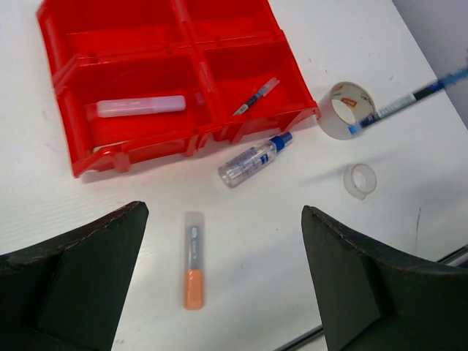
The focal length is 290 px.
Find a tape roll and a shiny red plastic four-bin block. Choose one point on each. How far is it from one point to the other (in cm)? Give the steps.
Tape roll: pixel (348, 104), depth ≈ 51.1 cm
Shiny red plastic four-bin block: pixel (210, 51), depth ≈ 38.2 cm
Offset in the image plane ≈ 23.9 cm
Depth offset = 51.1 - 38.2 = 12.9 cm
Distance = √(offset in the image plane² + depth offset²) = √(23.9² + 12.9²) = 27.2 cm
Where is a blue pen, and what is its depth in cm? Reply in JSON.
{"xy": [273, 82], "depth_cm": 47.5}
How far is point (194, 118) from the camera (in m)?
0.418
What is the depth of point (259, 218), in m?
0.404
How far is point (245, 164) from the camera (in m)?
0.393
